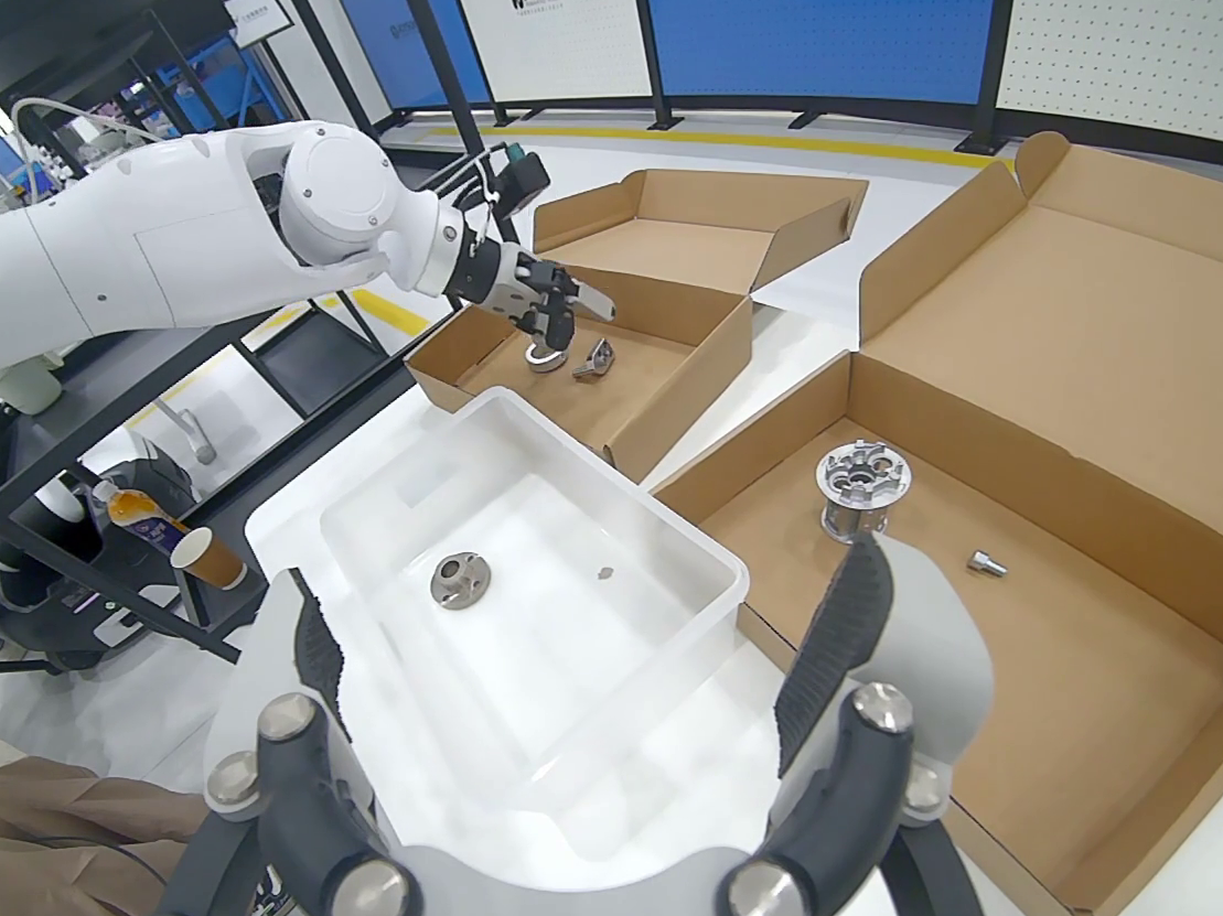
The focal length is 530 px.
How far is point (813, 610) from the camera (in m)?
0.363
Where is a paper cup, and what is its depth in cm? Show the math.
Location: (199, 553)
Edges: (182, 538), (233, 587)
Size in the image = sqrt((233 - 182)**2 + (587 - 538)**2) = 71 px
Actual size ~ 11.4 cm
Depth = focal length * actual size / size in the image = 530 * 11.4 / 71 = 85.1 cm
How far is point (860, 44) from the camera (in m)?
1.604
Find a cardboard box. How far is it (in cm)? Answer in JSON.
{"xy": [1086, 359], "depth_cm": 33.3}
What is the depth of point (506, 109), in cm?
308.6
